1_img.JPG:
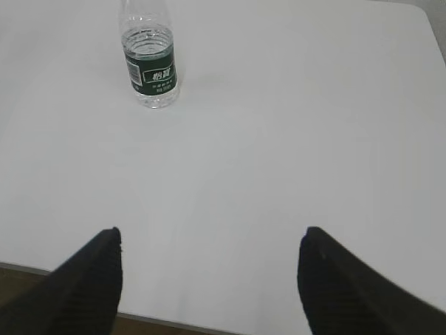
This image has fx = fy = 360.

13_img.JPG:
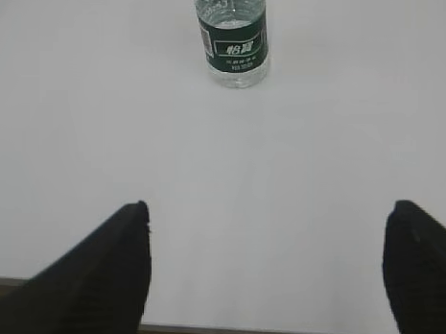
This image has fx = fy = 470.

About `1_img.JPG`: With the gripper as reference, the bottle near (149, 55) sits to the left.
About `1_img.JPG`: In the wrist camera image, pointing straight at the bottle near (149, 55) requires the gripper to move up.
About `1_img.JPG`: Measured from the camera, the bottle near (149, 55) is 0.412 m away.
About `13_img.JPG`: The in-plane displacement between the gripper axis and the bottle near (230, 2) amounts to 0.021 m left and 0.004 m up.
